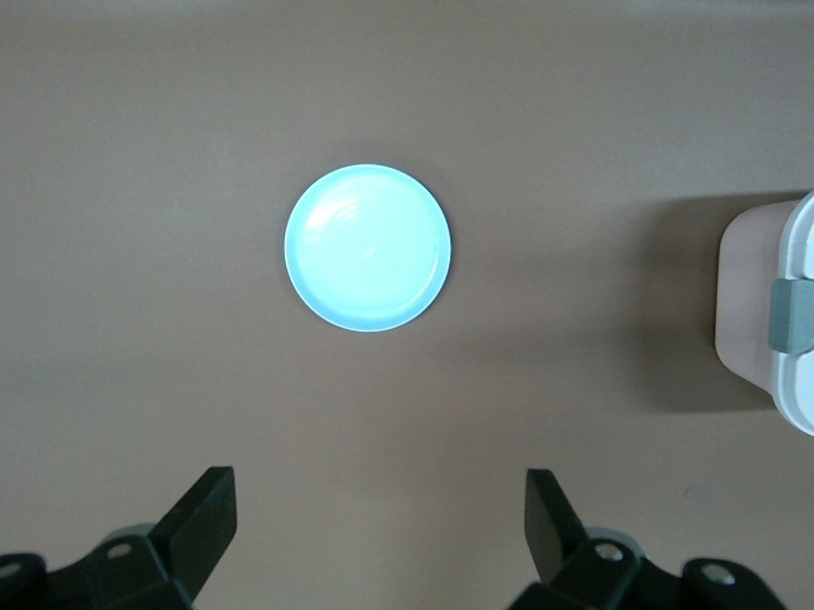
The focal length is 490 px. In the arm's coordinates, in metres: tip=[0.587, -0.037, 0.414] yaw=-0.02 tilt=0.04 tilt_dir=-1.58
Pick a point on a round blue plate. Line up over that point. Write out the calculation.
Round blue plate: at (369, 248)
Going straight down, the gripper lands at: (402, 320)
Offset right in the picture ≈ -0.036 m
Offset up in the picture ≈ 0.082 m
Picture right, in the arm's axes = (cos(yaw), sin(yaw)) = (cos(-0.02), sin(-0.02)) = (1.000, -0.020)
Picture up, in the arm's axes = (-sin(yaw), cos(yaw)) = (0.020, 1.000)
Move = offset right × picture right + offset up × picture up = -0.036 × (1.000, -0.020) + 0.082 × (0.020, 1.000) = (-0.034, 0.083) m
Target = tip + move = (0.587, -0.037) + (-0.034, 0.083) = (0.553, 0.046) m
Length of the move = √((-0.034)² + 0.083²) = 0.090 m
Lined up before the move (within 0.02 m)? 0.090 ≥ 0.02, so no
